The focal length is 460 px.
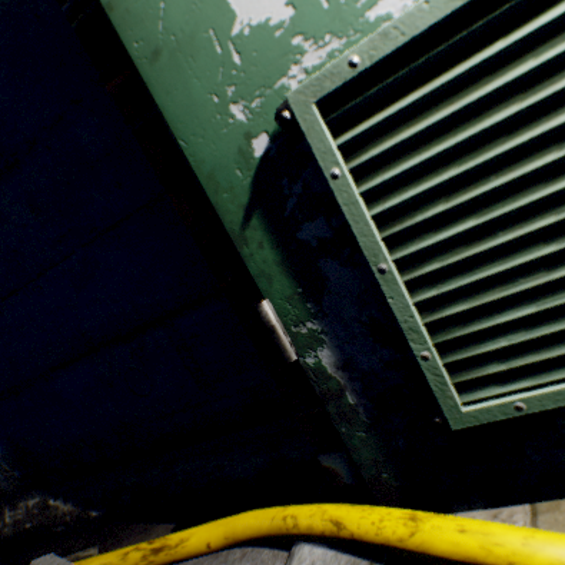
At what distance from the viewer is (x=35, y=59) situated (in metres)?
1.37

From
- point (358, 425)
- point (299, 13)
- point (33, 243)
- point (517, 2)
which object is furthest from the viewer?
point (33, 243)

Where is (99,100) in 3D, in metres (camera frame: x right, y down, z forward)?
(-0.49, -0.49, 1.32)

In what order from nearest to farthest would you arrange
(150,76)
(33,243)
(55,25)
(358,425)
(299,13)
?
1. (299,13)
2. (150,76)
3. (358,425)
4. (55,25)
5. (33,243)

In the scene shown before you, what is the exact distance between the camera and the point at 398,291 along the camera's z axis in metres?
0.75

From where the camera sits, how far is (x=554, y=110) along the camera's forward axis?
0.60m

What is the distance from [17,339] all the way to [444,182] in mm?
1733

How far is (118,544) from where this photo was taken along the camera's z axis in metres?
1.60

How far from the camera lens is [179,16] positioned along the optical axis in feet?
2.60

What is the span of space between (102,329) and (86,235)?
0.33 m

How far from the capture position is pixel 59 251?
5.19 ft

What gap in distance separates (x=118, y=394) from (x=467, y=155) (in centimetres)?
148

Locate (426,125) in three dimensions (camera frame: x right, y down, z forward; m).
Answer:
(0.21, -0.23, 0.66)

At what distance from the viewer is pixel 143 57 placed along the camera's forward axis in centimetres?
85

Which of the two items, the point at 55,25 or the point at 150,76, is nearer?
the point at 150,76

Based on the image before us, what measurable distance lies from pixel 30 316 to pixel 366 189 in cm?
149

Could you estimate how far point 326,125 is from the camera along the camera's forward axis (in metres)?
0.72

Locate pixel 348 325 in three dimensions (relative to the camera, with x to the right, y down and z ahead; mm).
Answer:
(127, 82, 846)

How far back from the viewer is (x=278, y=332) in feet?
2.94

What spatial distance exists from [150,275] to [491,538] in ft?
3.75

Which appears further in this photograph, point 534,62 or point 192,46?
point 192,46

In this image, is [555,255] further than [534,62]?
Yes

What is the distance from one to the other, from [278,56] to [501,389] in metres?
0.66
